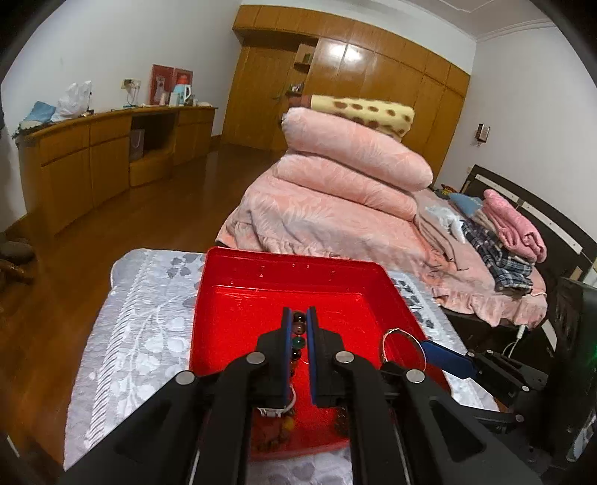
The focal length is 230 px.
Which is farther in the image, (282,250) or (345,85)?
(345,85)

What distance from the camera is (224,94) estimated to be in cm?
288.3

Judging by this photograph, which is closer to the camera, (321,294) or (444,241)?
(321,294)

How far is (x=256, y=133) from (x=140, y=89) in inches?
87.07

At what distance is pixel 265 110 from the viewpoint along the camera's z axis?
122.26 inches

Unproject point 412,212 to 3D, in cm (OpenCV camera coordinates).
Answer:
(49.3, -18.3, 89.7)

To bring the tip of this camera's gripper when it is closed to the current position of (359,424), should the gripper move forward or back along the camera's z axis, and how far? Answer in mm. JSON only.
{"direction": "back", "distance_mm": 84}

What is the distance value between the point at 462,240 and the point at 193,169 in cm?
229.7

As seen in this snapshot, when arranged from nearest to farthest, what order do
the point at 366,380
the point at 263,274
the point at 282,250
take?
the point at 366,380 → the point at 263,274 → the point at 282,250

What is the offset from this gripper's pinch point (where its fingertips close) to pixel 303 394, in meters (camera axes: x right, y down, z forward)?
(0.006, 0.113, 0.078)

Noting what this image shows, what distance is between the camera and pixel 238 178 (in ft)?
6.757

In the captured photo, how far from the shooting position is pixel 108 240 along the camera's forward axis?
929 mm

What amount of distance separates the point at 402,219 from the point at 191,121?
2.084 m

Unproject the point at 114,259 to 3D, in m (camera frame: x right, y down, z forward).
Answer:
(-0.900, 0.024, 0.858)

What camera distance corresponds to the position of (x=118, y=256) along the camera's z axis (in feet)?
2.881

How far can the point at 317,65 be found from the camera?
90.53 inches

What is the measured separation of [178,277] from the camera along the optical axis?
29.5 centimetres

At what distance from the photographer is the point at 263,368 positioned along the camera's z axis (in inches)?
2.90

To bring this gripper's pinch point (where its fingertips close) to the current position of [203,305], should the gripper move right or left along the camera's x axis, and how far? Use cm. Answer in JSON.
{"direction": "left", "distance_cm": 10.1}

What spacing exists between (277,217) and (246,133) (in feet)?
10.897

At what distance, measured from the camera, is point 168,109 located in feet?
4.454

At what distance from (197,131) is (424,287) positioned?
2.459 meters

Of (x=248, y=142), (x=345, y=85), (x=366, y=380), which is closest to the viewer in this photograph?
(x=366, y=380)

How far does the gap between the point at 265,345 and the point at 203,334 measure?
6.52 inches

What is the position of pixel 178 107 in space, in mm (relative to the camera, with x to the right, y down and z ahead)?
(-1031, -1258, 1465)

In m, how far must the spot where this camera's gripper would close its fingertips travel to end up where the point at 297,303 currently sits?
0.192

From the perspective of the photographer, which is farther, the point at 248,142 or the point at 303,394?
the point at 248,142
